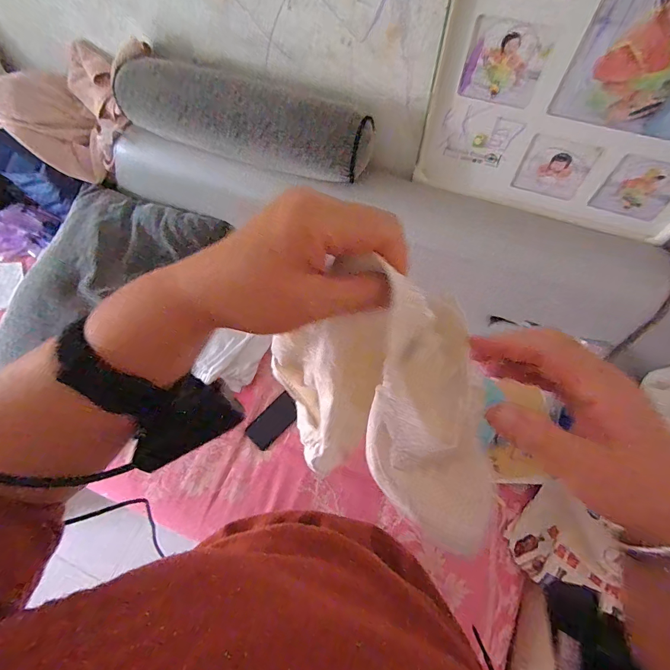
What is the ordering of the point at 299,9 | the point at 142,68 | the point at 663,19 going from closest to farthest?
the point at 663,19 → the point at 299,9 → the point at 142,68

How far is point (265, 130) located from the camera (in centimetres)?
78.0

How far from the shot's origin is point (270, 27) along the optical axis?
75.4cm

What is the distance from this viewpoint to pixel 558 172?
2.510ft

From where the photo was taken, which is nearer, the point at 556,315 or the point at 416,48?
the point at 416,48

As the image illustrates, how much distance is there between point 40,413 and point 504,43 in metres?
0.820

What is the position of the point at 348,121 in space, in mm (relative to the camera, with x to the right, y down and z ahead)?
(29, -439, 757)

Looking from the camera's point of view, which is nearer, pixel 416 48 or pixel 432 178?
pixel 416 48

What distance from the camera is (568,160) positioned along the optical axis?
739 millimetres

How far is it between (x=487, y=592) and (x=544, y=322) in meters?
0.623

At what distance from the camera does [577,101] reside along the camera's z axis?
0.649m

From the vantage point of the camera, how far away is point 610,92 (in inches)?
24.41

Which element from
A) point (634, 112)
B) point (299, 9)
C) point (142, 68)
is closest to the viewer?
point (634, 112)

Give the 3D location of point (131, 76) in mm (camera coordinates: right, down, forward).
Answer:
(-451, -575, 817)

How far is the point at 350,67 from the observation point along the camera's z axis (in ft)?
2.471

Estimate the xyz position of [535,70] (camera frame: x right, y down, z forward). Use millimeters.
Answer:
(346, -457, 635)

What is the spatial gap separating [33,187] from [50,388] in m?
1.183

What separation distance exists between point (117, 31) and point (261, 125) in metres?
0.506

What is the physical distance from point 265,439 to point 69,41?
1.206m

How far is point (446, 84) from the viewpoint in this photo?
2.294 ft

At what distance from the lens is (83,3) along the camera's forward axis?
0.880 m

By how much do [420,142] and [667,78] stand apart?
0.407 metres

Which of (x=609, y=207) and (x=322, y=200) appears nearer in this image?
(x=322, y=200)
